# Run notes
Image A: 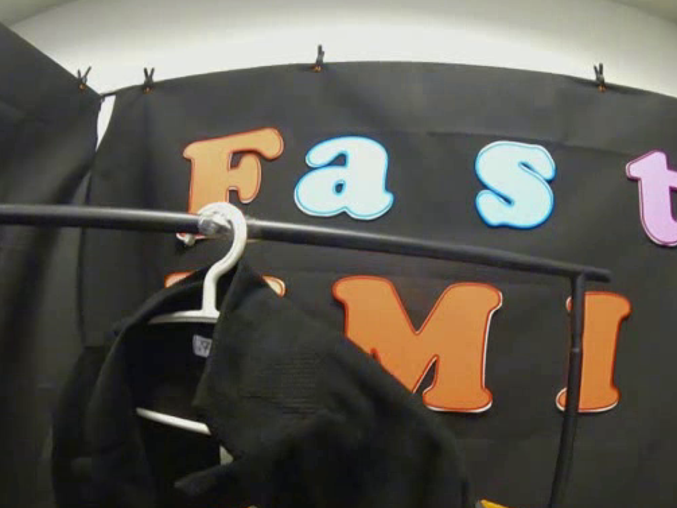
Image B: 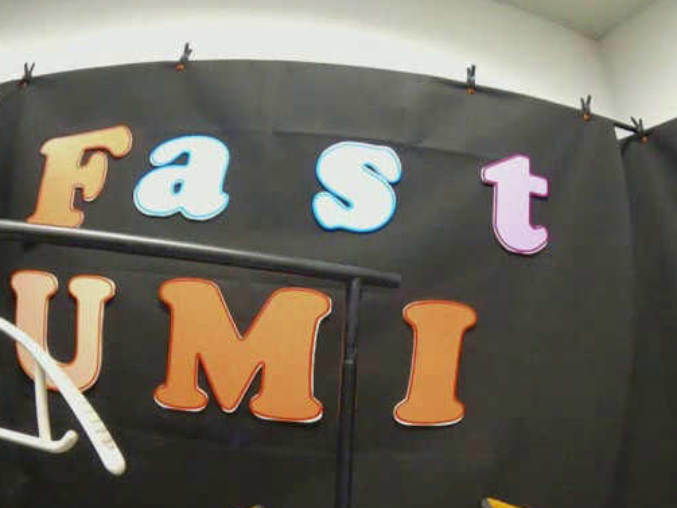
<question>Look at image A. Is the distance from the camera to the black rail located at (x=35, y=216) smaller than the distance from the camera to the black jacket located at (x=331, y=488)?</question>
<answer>No</answer>
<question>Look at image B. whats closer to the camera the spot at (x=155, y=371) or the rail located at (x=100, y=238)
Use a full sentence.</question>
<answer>Checking the spot at (x=155, y=371) against the rail located at (x=100, y=238), the one with less depth is the rail located at (x=100, y=238).</answer>
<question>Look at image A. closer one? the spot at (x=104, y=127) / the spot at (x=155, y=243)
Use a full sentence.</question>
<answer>Out of the spot at (x=104, y=127) and the spot at (x=155, y=243), closest to the camera is the spot at (x=155, y=243).</answer>
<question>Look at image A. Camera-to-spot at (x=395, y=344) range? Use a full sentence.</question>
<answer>From the lens, the spot at (x=395, y=344) is about 973 mm away.</answer>
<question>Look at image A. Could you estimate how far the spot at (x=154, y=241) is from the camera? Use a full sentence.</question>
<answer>From where the picture was taken, the spot at (x=154, y=241) is about 1155 mm away.</answer>
